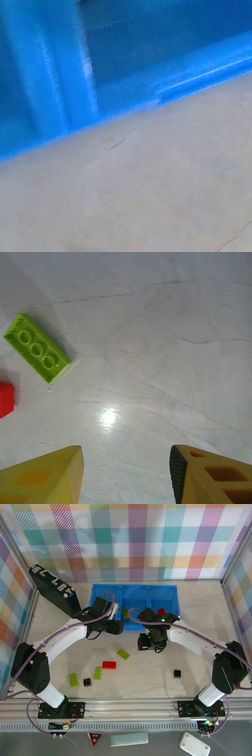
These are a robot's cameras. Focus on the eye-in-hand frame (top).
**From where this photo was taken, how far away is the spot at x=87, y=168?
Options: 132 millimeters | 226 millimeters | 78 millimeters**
226 millimeters

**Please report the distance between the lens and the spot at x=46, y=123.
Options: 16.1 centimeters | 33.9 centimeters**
16.1 centimeters

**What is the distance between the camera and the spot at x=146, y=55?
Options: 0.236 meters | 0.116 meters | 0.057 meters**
0.236 meters

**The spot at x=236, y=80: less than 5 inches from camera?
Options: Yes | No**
No

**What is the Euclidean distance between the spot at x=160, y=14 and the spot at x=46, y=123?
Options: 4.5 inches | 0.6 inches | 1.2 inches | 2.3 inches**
4.5 inches

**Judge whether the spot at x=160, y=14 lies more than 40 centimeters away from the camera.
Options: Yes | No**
No

